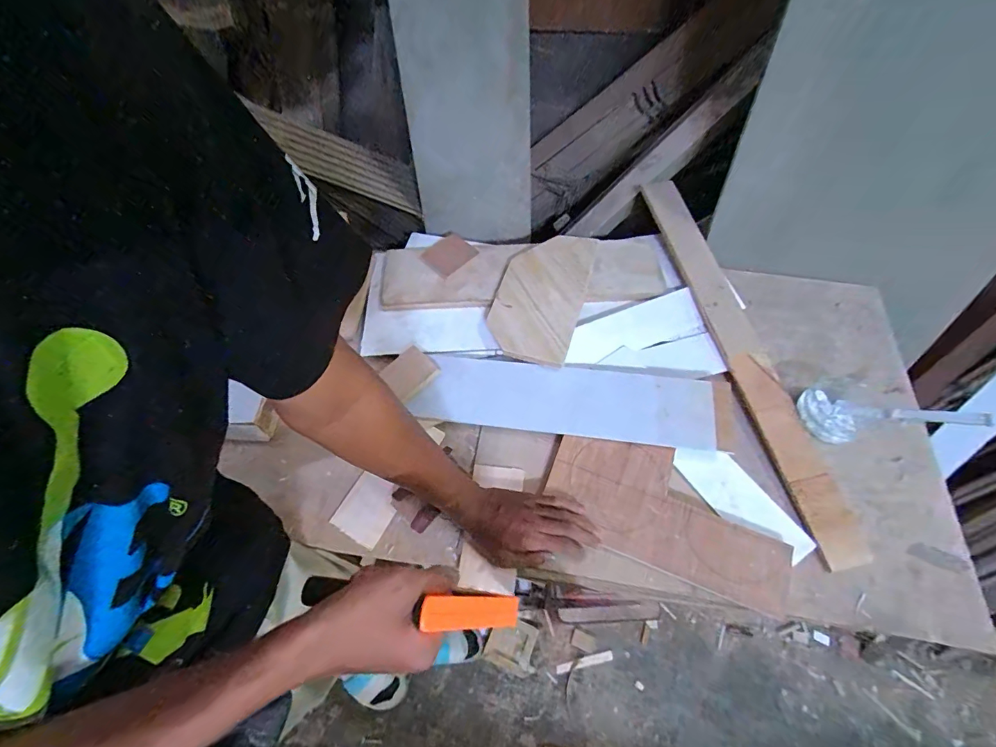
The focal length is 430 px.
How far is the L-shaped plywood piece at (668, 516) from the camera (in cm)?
55.4
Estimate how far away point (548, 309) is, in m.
0.684
